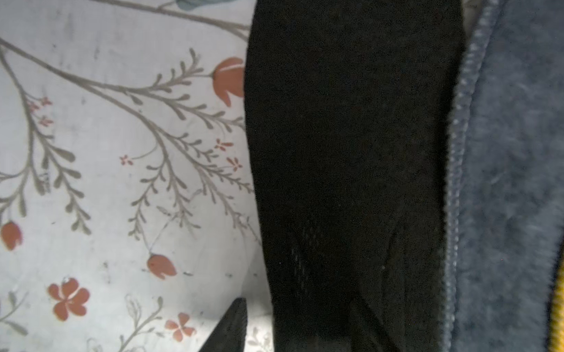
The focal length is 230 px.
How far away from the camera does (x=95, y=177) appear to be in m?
0.093

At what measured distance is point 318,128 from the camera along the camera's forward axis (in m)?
0.086

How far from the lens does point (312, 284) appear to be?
0.296ft

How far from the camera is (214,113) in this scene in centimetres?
9.0

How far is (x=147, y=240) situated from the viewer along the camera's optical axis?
96 mm

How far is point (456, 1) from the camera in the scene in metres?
0.079

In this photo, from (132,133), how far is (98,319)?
74mm

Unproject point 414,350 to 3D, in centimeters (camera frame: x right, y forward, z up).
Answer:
(5.4, 9.0, -6.7)

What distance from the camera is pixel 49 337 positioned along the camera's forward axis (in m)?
0.100

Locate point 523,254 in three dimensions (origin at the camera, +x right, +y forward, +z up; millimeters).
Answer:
(95, 83, -29)

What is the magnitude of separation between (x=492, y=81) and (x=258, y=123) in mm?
85

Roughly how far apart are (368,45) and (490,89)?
0.046m

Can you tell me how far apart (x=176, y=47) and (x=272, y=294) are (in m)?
0.096

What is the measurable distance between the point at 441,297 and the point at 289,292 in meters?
0.061

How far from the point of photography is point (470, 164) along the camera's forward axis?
0.262 feet

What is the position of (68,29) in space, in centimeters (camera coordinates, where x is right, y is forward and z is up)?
(-7.5, 8.7, 4.9)

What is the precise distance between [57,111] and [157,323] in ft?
0.283

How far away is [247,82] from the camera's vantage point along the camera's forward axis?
0.088 m
